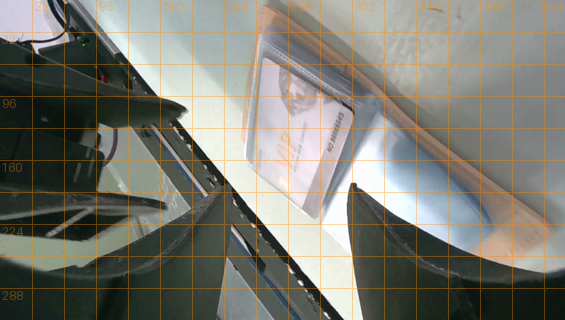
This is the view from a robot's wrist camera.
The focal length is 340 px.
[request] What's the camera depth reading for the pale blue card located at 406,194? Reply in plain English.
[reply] Somewhere near 0.146 m.
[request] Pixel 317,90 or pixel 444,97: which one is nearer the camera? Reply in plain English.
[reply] Pixel 444,97 sits closer.
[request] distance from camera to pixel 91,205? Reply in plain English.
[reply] Roughly 0.175 m from the viewpoint.
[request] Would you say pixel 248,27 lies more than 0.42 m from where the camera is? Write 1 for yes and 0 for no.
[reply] 0
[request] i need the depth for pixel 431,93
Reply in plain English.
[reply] Estimated at 0.128 m.
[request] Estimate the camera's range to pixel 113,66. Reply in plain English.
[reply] The depth is 0.434 m.
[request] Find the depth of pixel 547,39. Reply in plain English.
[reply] Roughly 0.093 m.
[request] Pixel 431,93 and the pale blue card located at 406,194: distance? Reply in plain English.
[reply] I get 0.044 m.
